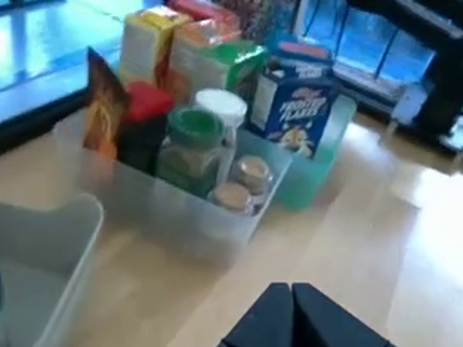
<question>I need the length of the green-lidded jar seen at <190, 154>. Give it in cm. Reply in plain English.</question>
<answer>About 6.3 centimetres, I think.</answer>
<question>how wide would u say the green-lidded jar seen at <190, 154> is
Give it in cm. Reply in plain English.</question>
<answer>Approximately 4.4 centimetres.</answer>
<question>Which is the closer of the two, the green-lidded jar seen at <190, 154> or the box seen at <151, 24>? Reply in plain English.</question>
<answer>That's the green-lidded jar.</answer>
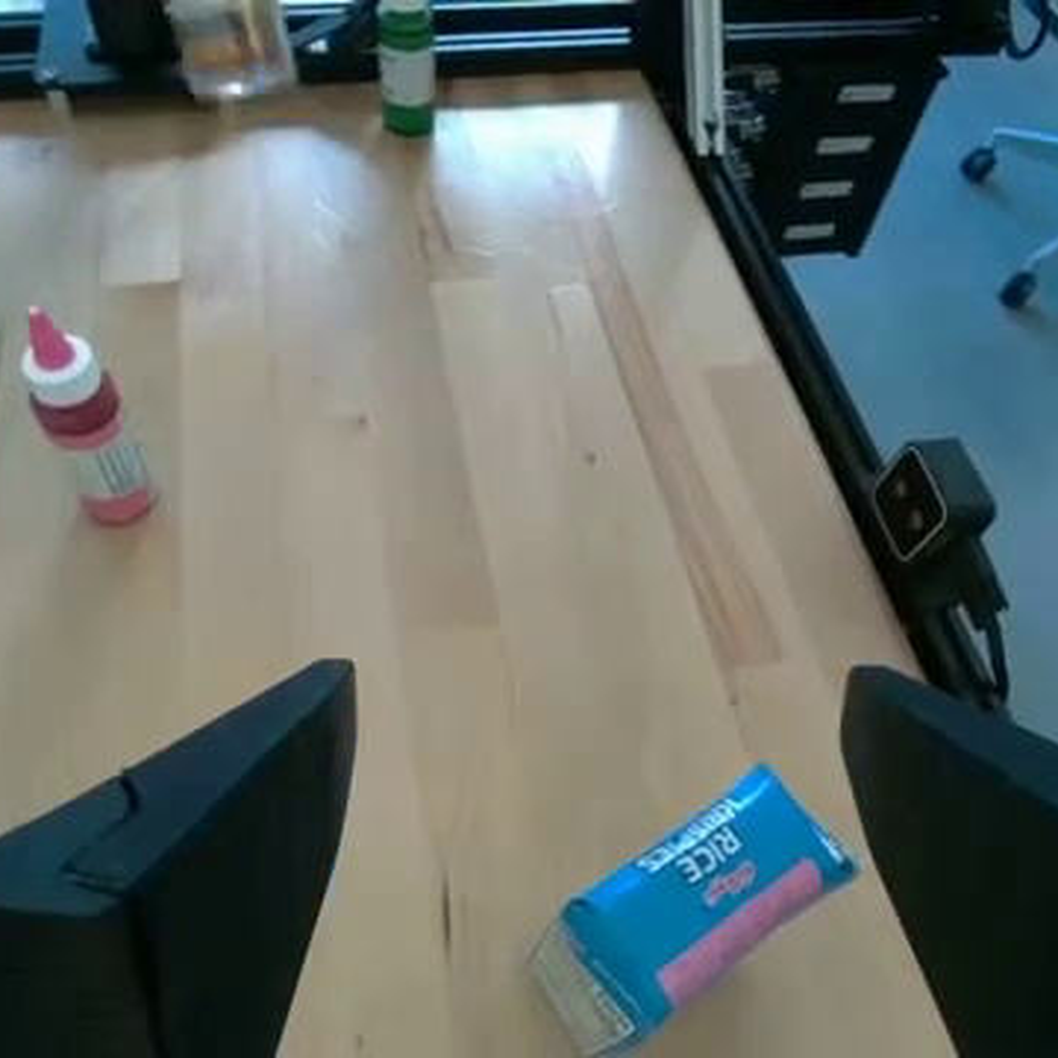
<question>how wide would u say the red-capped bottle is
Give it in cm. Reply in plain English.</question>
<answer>Approximately 3.5 centimetres.</answer>
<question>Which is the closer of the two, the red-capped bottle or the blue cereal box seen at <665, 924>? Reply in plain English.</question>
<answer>That's the blue cereal box.</answer>
